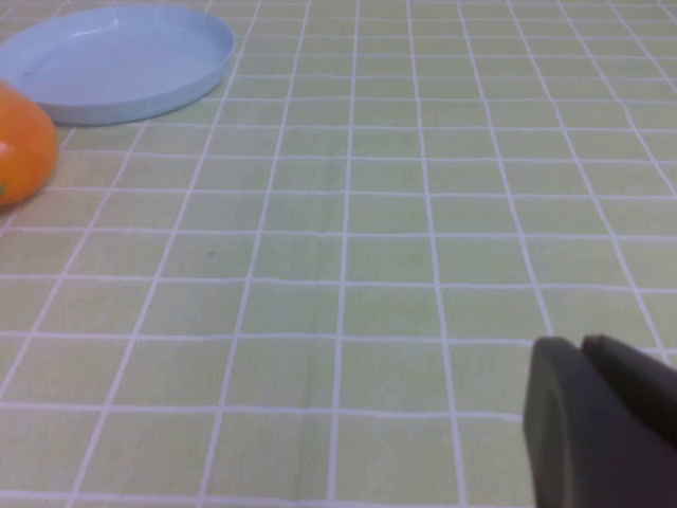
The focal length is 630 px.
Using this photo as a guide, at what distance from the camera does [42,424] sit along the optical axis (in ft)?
0.803

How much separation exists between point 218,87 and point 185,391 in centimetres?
26.3

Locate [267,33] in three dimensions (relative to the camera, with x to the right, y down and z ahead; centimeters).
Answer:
(-5.0, -18.4, 51.6)

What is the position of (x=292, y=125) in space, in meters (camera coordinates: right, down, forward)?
(-0.024, -0.088, 0.413)

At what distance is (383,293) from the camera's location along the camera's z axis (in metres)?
0.300

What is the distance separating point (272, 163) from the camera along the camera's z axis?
38.1 centimetres

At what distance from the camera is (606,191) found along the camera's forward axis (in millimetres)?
359

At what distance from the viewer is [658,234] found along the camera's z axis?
332 mm

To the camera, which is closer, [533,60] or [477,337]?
[477,337]

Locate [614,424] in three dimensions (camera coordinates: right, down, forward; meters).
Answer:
(0.038, 0.022, 0.087)

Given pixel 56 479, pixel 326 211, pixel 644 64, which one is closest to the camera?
pixel 56 479

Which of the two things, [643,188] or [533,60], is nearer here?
[643,188]

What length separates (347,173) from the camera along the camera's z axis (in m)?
0.374

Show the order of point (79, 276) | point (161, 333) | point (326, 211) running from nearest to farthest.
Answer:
point (161, 333) → point (79, 276) → point (326, 211)

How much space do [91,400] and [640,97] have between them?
0.392 metres

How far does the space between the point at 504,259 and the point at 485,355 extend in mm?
64

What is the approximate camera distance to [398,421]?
249 millimetres

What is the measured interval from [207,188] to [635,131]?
0.880ft

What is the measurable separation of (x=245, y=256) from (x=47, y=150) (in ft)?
0.405

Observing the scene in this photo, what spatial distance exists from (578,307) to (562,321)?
0.042 ft

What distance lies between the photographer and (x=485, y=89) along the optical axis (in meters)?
0.447

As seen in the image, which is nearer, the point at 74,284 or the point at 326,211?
the point at 74,284

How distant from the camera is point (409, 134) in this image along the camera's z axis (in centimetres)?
40.4
